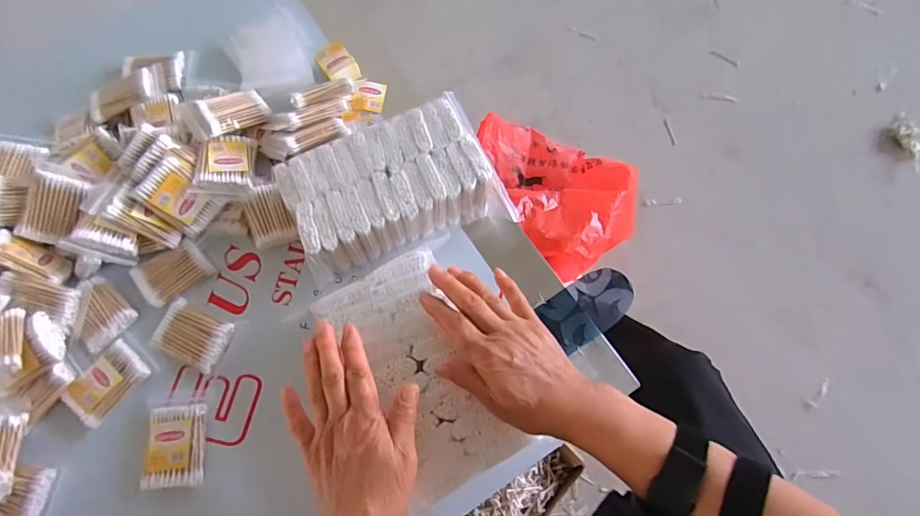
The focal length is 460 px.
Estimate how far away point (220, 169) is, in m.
0.516
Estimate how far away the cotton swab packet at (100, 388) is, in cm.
47.1
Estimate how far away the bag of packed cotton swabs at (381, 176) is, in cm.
50.3
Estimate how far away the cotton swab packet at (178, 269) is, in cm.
51.2
